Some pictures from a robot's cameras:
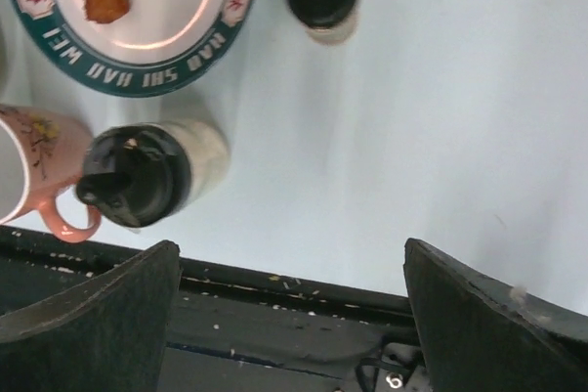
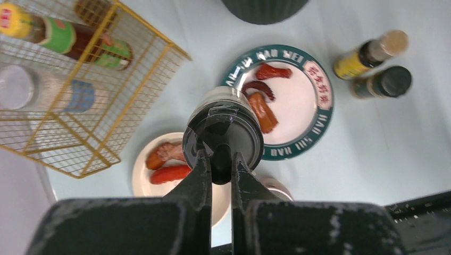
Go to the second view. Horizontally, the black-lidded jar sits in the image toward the right.
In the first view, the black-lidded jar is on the left.
